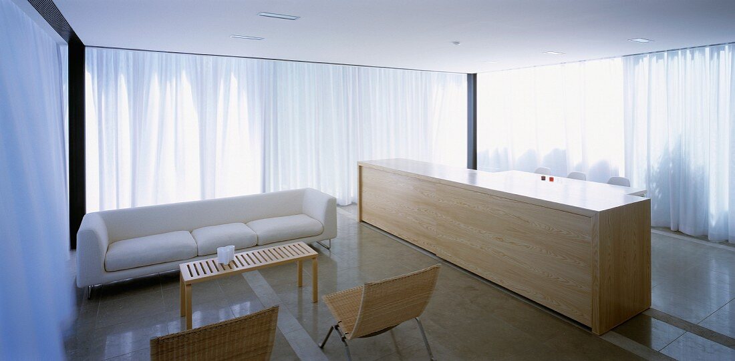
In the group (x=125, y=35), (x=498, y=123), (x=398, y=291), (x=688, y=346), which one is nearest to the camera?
(x=398, y=291)

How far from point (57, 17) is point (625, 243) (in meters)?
5.00

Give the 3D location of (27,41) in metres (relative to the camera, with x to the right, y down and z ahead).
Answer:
(-2.62, -1.07, 3.39)

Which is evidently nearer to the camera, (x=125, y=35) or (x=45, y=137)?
(x=45, y=137)

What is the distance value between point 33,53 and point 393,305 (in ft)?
11.6

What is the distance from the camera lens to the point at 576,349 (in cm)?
303

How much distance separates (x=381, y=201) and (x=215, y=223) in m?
2.19

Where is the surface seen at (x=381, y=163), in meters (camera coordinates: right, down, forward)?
(0.21, -0.25, 6.30)

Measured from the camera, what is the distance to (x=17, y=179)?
9.45ft

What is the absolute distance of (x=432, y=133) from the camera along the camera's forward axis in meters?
8.98

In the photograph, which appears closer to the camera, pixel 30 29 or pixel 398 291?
pixel 398 291

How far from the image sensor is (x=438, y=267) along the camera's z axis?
270 centimetres

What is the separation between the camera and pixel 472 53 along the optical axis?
5941 mm

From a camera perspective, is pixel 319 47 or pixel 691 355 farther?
pixel 319 47

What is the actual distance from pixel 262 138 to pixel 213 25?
2.95 metres

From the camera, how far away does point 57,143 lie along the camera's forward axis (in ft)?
14.6

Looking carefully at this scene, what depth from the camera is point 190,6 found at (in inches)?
134

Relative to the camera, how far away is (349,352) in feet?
9.54

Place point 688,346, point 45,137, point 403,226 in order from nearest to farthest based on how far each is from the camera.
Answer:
point 688,346 < point 45,137 < point 403,226

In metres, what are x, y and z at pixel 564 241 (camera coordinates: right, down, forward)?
(1.52, 0.48, 3.40)

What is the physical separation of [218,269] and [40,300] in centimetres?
118

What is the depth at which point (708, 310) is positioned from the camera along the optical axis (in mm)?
3617

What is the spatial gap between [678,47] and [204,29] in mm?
5621
